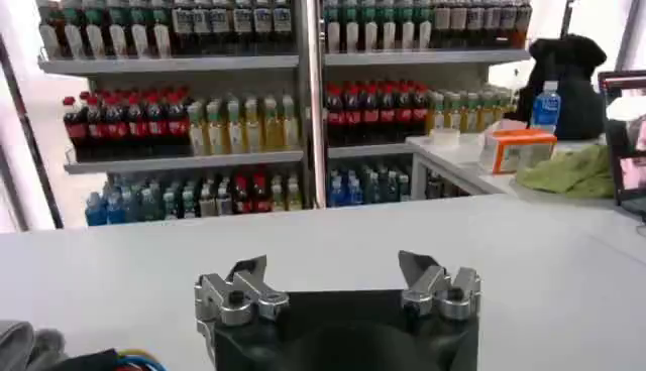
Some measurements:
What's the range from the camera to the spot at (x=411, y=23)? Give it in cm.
128.7 centimeters
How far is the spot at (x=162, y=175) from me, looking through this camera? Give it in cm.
149.5 centimeters
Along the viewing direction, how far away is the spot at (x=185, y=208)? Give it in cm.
136.9 centimeters
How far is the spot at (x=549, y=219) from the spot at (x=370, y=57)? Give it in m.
0.929 meters
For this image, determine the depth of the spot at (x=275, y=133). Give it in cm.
132.7 centimeters
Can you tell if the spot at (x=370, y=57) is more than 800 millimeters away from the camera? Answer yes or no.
yes
